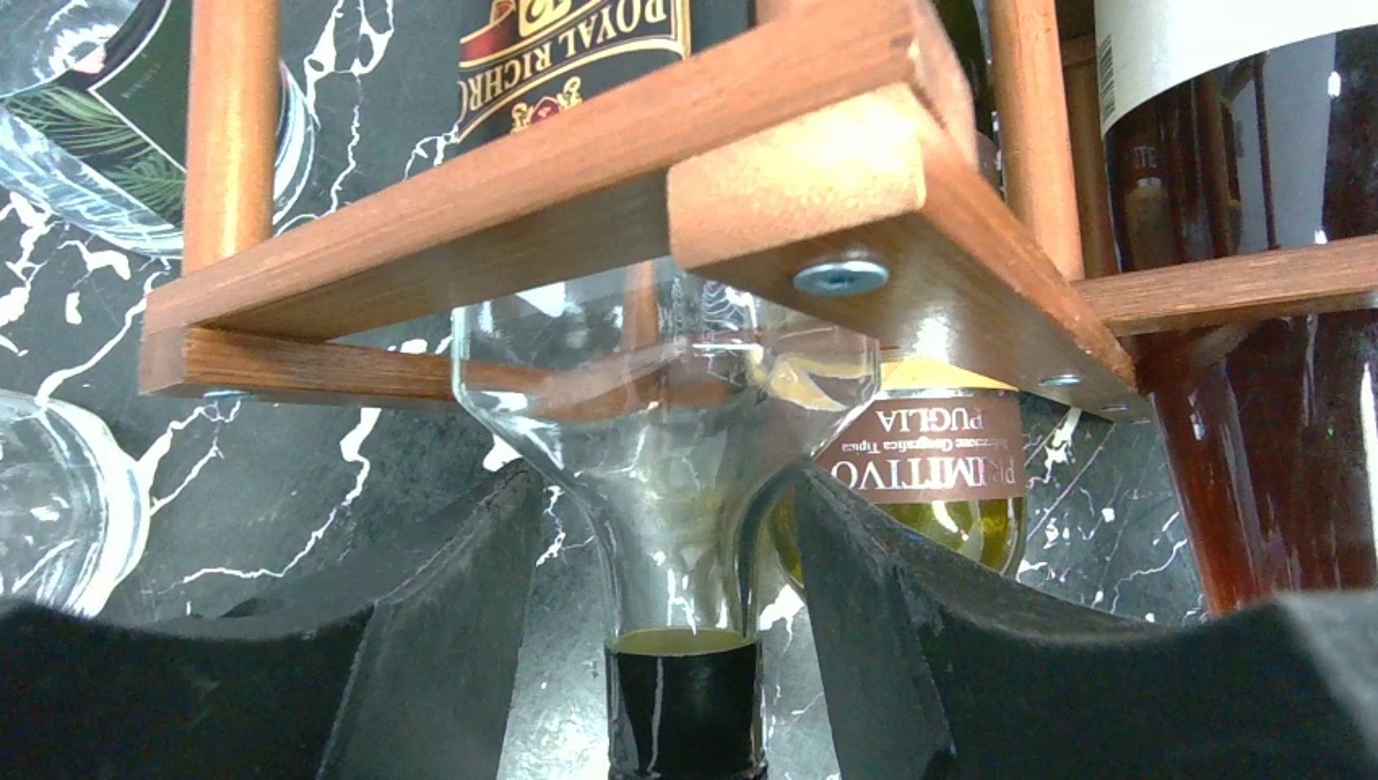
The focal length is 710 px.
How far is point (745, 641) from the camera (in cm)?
12.1
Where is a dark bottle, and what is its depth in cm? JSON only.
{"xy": [1242, 155], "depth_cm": 15.3}
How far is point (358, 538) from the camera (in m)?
0.259
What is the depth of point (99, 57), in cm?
15.8
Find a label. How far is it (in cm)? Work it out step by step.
Position in the image: (925, 450)
Endpoints: (917, 399), (923, 501)
Size in the image = sqrt((923 - 917)^2 + (501 - 399)^2) = 102 px
Actual size ≈ 2.6 cm
Depth = focal length * actual size / size in the image = 710 * 2.6 / 102 = 18.1 cm
